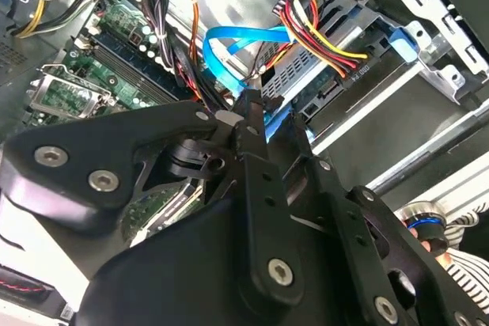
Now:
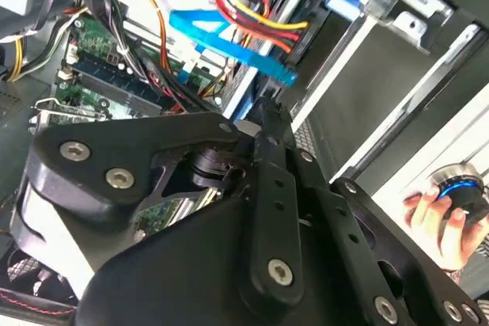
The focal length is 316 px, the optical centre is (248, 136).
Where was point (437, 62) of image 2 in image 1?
[467, 114]
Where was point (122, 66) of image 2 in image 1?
[143, 48]
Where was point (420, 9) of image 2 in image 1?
[469, 66]
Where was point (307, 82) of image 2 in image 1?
[348, 106]
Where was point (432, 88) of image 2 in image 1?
[455, 136]
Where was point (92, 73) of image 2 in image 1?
[112, 49]
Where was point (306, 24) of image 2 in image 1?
[366, 56]
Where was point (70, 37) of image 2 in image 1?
[97, 7]
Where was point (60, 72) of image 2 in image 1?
[77, 40]
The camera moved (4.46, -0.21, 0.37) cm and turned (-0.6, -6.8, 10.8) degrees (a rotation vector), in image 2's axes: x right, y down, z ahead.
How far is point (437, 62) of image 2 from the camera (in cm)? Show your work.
In image 1: (467, 114)
Lens distortion: small
With the camera's turn undone = (467, 114) rotated by (0.6, 6.8, -10.8) degrees = (518, 60)
Parallax in x = 518 - 437 = 81 px
Pixels from centre = 518 - 248 = 270 px
Depth = (focal length * move right - pixels from centre * move ahead) / parallax = (316 * 4.46 - 270 * 0.37) / 81 = (1409.36 - 99.9) / 81 = 1309.46 / 81 = 16.2 cm
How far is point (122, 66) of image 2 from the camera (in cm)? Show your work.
In image 1: (143, 48)
Lens distortion: small
With the camera's turn undone = (143, 48) rotated by (0.6, 6.8, -10.8) degrees = (169, 65)
Parallax in x = 169 - 122 = 47 px
Pixels from centre = 169 - 248 = -79 px
Depth = (focal length * move right - pixels from centre * move ahead) / parallax = (316 * 4.46 - (-79) * 0.37) / 47 = (1409.36 - (-29.23)) / 47 = 1438.59 / 47 = 30.6 cm
